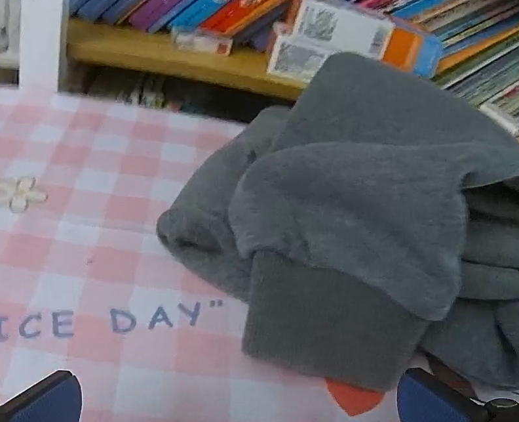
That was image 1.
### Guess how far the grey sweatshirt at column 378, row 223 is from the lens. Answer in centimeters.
That's 22.5 centimeters.

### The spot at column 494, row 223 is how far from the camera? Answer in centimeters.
That's 24.4 centimeters.

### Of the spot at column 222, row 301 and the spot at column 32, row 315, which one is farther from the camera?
The spot at column 222, row 301 sits farther back.

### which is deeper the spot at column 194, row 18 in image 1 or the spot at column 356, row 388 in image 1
The spot at column 194, row 18 in image 1, by depth.

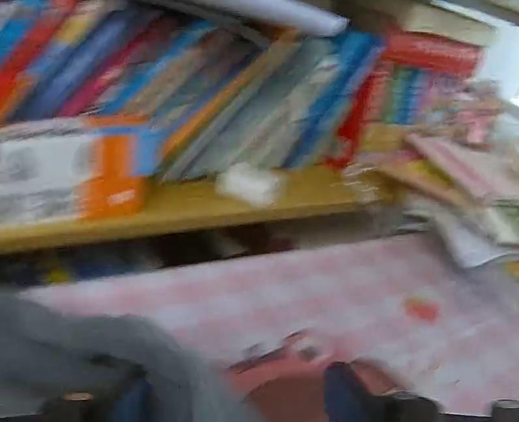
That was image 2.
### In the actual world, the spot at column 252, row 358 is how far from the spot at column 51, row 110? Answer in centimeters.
Roughly 27.4 centimeters in a straight line.

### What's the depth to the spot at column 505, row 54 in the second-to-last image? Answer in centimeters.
It's about 48.7 centimeters away.

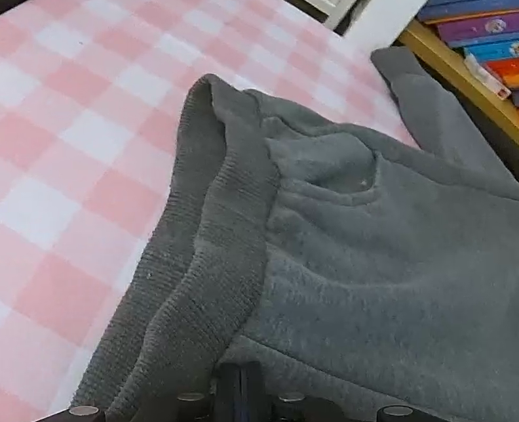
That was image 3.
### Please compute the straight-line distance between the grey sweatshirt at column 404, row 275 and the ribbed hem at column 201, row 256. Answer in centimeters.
10.3 centimeters or so.

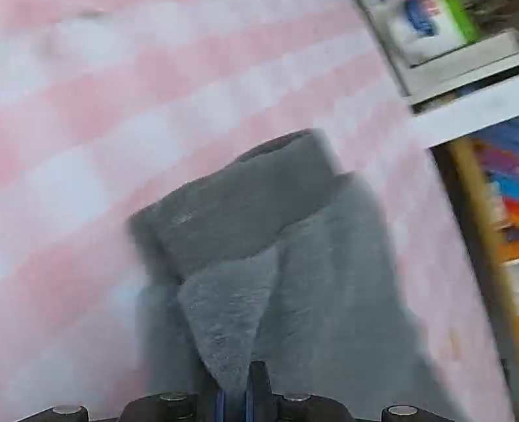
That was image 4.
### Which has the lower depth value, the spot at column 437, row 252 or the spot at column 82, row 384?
Pretty sure it's the spot at column 82, row 384.

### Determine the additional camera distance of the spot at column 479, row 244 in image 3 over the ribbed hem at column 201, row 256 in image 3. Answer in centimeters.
9.8 centimeters farther.

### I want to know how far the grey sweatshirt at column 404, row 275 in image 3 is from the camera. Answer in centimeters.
I'd estimate 22.2 centimeters.

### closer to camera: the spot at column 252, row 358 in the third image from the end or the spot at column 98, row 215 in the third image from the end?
The spot at column 252, row 358 in the third image from the end, by the look of it.

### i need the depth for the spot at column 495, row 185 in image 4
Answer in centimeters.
I'd estimate 59.0 centimeters.

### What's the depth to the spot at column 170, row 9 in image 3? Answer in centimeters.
Close to 31.0 centimeters.

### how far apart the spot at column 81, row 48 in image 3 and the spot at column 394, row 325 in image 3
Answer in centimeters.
About 20.6 centimeters, straight-line.

